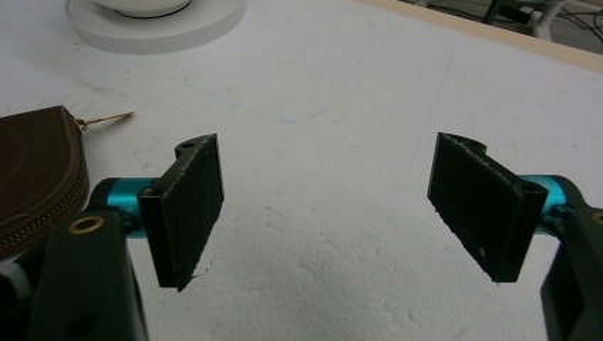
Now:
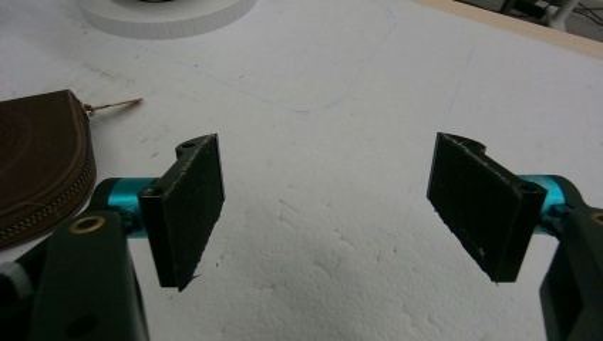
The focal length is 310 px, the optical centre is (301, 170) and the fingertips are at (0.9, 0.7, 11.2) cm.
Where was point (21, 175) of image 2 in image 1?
[16, 189]
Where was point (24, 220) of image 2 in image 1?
[20, 232]
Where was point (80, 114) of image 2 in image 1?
[73, 128]
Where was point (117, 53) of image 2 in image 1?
[109, 68]
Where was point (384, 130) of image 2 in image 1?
[367, 136]
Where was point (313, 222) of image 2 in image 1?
[299, 227]
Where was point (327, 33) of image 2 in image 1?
[312, 45]
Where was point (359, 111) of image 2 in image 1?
[342, 119]
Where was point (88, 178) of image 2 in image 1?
[82, 190]
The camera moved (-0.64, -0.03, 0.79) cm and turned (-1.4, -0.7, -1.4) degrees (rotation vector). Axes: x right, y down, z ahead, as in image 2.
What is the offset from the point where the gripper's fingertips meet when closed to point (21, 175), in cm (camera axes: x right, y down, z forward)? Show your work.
Match in image 1: (16, 189)
Lens distortion: small
Corrected for the turn = (16, 189) rotated by (1.4, 0.7, 1.4) degrees = (23, 174)
Disparity in x = 23 − 21 = 2 px, too small to triangulate
Depth ≈ 14.5 cm
Right of the camera = (x − centre x) × depth / focal length = (21 − 301) × 14.5 / 310 = -13.1 cm
Down from the camera = (y − centre y) × depth / focal length = (175 − 170) × 14.5 / 310 = 0.2 cm
From the fingertips = (right, down, depth) − fingertips = (-13.1, 0.2, 14.5) − (0.9, 0.7, 11.2) = (-14.0, -0.5, 3.3) cm
Would the fingertips close on that exact spot? no
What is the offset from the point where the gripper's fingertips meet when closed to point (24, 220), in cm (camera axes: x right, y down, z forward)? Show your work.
Match in image 1: (20, 232)
Lens distortion: small
Corrected for the turn = (20, 232) rotated by (1.4, 0.7, 1.4) degrees = (27, 217)
Disparity in x = 27 − 24 = 3 px, too small to triangulate
Depth ≈ 14.2 cm
Right of the camera ≈ -12.8 cm
Down from the camera ≈ 2.4 cm
From the fingertips = (right, down, depth) − fingertips = (-12.8, 2.4, 14.2) − (0.9, 0.7, 11.2) = (-13.7, 1.7, 3.0) cm
Would the fingertips close on that exact spot? no
